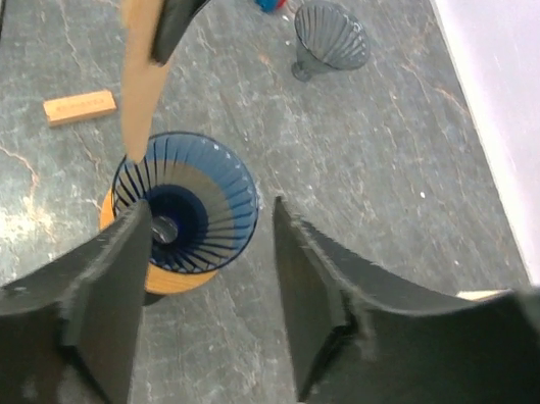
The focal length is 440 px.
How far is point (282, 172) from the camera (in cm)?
55.1
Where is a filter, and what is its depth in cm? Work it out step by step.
Pixel: (331, 34)
Edge pixels: (297, 40), (367, 40)
Size in pixels = 367 - 297 = 70 px
Actual size ≈ 9.2 cm
Distance = focal length * actual size / size in pixels = 440 * 9.2 / 70 = 57.8 cm
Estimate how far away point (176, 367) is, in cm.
42.1
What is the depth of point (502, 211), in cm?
65.1
